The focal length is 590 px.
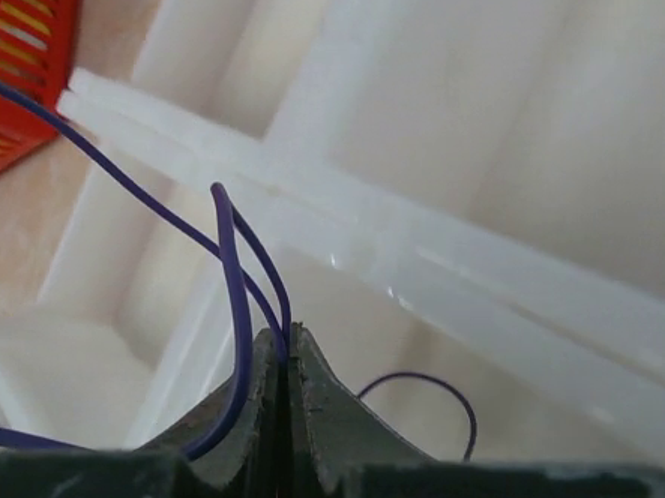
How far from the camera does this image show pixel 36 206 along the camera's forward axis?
415mm

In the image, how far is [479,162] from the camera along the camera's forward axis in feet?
0.645

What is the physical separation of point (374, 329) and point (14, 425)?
0.137 m

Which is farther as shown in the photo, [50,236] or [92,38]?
[92,38]

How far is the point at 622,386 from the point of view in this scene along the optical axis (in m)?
0.095

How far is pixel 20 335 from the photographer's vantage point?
0.255 m

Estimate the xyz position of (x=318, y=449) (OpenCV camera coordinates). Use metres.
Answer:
(-0.002, 0.026, 0.077)

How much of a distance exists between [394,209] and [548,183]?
0.081 m

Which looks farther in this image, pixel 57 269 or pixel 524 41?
pixel 57 269

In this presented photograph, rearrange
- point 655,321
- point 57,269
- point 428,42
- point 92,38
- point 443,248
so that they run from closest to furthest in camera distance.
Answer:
point 655,321, point 443,248, point 428,42, point 57,269, point 92,38

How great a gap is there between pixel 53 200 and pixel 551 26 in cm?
33.8

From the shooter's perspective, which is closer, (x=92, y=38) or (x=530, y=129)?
(x=530, y=129)

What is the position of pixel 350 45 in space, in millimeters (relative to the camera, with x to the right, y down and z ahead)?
(4, -51, 148)

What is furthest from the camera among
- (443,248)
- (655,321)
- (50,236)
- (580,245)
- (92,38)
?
(92,38)

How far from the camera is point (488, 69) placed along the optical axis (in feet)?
0.587

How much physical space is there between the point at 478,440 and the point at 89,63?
1.222ft

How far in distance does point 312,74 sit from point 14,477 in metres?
0.135

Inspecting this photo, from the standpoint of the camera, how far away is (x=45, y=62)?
405mm

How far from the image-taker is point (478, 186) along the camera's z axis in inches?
7.89

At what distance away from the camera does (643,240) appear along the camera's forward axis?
0.546 feet

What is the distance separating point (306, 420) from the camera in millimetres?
88

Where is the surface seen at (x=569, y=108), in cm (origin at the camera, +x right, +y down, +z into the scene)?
(7.4, -4.4, 18.8)

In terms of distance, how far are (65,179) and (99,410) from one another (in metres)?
0.223
